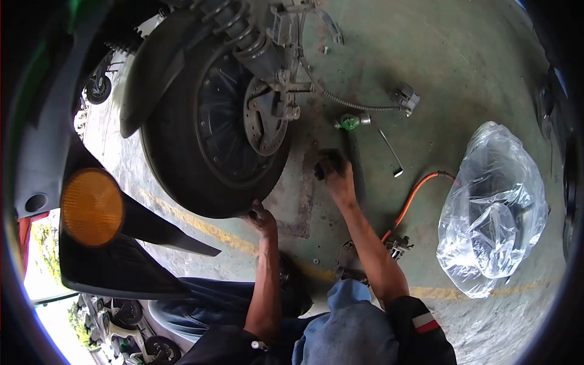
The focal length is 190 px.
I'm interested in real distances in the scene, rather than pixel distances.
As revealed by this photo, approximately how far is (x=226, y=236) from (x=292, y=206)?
317 millimetres

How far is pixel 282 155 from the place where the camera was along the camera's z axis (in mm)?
510

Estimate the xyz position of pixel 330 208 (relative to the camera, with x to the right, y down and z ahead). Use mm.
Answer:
(114, 80, 551)

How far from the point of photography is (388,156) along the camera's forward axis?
1.605ft

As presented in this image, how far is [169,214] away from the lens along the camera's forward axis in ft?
2.776

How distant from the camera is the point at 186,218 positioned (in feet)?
2.575

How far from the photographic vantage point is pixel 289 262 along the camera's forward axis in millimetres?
606

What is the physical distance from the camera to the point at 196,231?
759 mm

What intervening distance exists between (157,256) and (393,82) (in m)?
1.535

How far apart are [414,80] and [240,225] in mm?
791

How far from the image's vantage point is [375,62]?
477 millimetres

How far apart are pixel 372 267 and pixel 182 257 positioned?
0.934m

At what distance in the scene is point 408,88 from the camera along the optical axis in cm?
37.8

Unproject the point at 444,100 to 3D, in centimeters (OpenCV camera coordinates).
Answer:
(47.9, -25.4, 40.7)

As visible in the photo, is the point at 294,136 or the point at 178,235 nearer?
the point at 178,235

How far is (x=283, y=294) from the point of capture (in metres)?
0.505

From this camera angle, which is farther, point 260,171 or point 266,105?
point 260,171

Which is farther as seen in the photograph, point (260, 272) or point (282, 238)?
point (282, 238)

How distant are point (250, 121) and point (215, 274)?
0.739 m

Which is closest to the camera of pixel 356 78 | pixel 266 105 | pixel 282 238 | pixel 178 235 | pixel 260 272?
pixel 178 235

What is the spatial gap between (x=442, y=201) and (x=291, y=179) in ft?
1.618

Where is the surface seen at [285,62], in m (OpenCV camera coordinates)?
(-0.014, -0.226, 0.305)

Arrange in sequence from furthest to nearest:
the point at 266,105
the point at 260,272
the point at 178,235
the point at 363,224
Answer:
the point at 260,272, the point at 363,224, the point at 266,105, the point at 178,235
